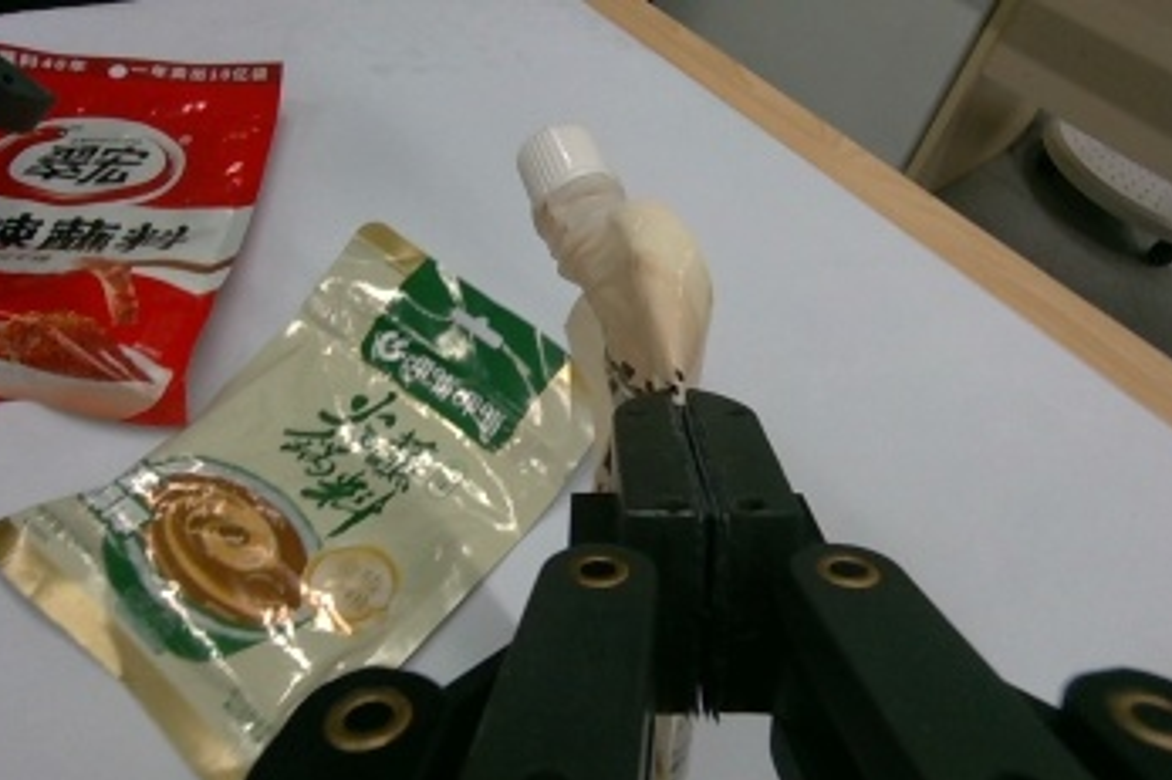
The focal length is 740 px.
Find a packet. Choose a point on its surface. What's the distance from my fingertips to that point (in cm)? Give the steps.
Where the fingertips would meet: pixel (671, 447), depth ~ 11.2 cm
Packet: pixel (265, 565), depth ~ 22.2 cm
Ahead = object depth - fingertip depth = 22.2 - 11.2 = 11.0 cm
Right of the fingertips ~ -11.4 cm
Down from the fingertips ~ 4.3 cm
Total distance = sqrt(ahead**2 + right**2 + down**2) = sqrt(11.0**2 + (-11.4)**2 + 4.3**2) = 16.4 cm
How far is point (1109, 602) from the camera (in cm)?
28.8
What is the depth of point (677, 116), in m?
0.460
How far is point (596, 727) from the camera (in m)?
0.052
